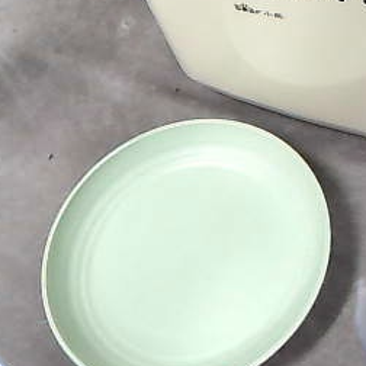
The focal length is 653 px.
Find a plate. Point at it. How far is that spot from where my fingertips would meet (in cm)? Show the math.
Where the fingertips would meet: at (140, 311), depth ≈ 13.4 cm
Plate: at (189, 253), depth ≈ 44.5 cm
Ahead = object depth − fingertip depth = 44.5 − 13.4 = 31.1 cm
Right of the fingertips ≈ 3.3 cm
Down from the fingertips ≈ 2.1 cm
Total distance = √(ahead² + right² + down²) = √(31.1² + 3.3² + 2.1²) = 31.3 cm
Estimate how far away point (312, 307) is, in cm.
39.4
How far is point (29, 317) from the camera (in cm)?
47.6
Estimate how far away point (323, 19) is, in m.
0.347
